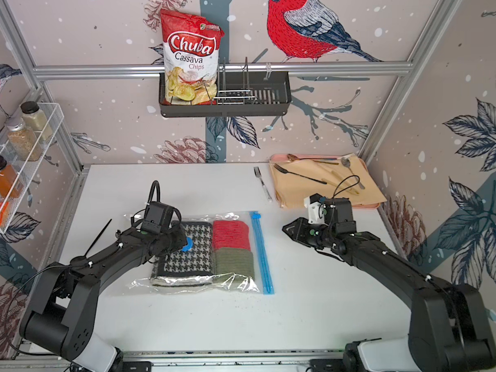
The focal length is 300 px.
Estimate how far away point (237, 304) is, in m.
0.869
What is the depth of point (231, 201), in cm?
110.0
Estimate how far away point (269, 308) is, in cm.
85.5
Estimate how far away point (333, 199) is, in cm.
75.1
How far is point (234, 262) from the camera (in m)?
0.903
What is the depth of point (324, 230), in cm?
75.8
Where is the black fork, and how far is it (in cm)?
(318, 181), 117.4 cm
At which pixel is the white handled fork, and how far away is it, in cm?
(269, 197), 111.4 cm
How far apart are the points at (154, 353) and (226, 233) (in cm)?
40.2
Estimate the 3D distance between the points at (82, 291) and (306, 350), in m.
0.655
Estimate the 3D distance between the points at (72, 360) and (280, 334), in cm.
58.2
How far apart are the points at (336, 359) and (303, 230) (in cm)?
33.7
